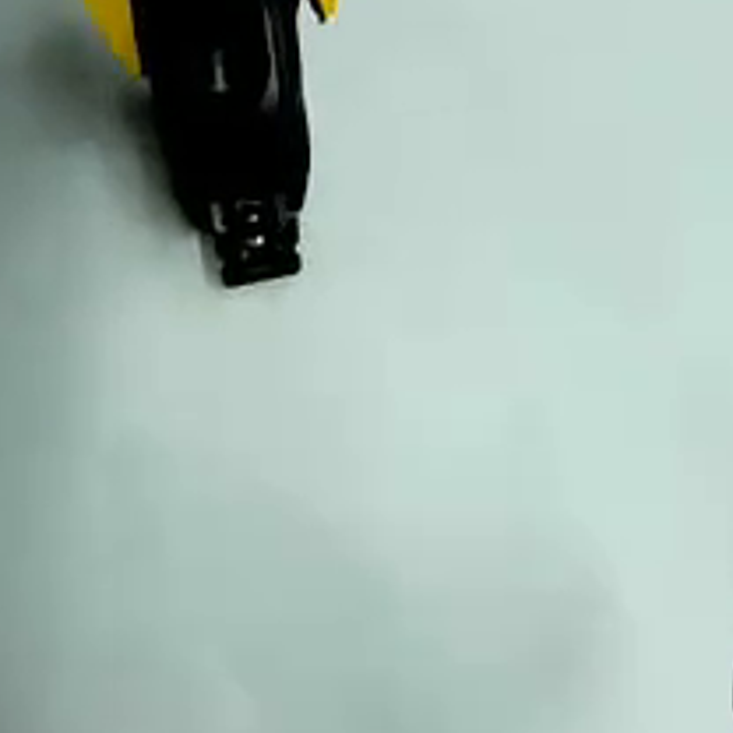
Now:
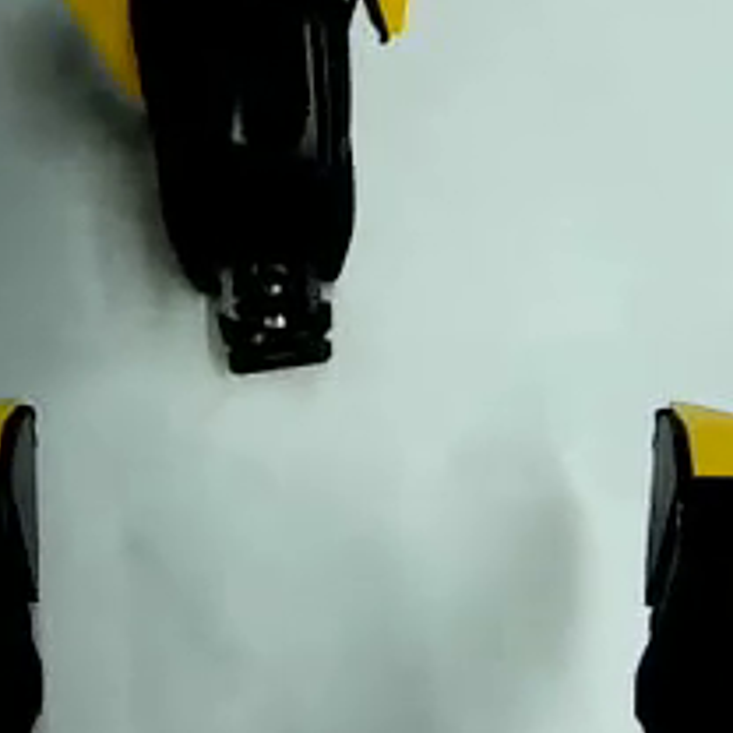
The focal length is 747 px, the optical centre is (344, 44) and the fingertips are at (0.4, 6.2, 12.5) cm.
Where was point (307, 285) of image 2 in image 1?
[278, 209]
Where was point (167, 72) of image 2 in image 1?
[171, 48]
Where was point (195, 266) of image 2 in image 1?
[191, 204]
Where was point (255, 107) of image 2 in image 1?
[230, 58]
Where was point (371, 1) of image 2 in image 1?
out of view
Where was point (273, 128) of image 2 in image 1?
[249, 84]
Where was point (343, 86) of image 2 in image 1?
[294, 55]
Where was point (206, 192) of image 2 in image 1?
[195, 137]
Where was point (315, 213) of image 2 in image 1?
[283, 152]
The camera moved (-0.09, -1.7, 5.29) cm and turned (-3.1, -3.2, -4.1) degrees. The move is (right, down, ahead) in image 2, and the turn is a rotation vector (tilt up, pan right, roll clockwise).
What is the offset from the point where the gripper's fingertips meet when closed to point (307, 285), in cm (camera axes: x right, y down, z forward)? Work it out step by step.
Match in image 1: (278, 209)
Lens distortion: small
Corrected for the turn = (278, 209) rotated by (3.1, 3.2, 4.1) degrees = (310, 163)
Shift in y = 163 - 285 = -122 px
Pixels from centre = 163 - 44 = 119 px
Depth = (focal length × move down - pixels from centre × move ahead) / shift = (747 × (-1.7) - 119 × 5.29) / (-122) = (-1269.9 - 629.51) / (-122) = -1899.41 / (-122) = 15.6 cm
Right of the camera ≈ -0.8 cm
Down from the camera ≈ 5.2 cm
From the fingertips = (right, down, depth) - fingertips = (-0.8, 5.2, 15.6) - (0.4, 6.2, 12.5) = (-1.2, -1.0, 3.1) cm
Between the fingers? no
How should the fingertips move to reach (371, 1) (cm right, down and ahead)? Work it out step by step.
Match in image 1: out of view, so can't triangulate
Depth by eye ≈ 17.1 cm
Right of the camera = (x - centre x) × depth / focal length = (371 - 344) × 17.1 / 747 = 0.6 cm
Down from the camera = (y - centre y) × depth / focal length = (1 - 44) × 17.1 / 747 = -1.0 cm
From the fingertips = (right, down, depth) - fingertips = (0.6, -1.0, 17.1) - (0.4, 6.2, 12.5) = (0.2, -7.2, 4.6) cm
Between the fingers? no
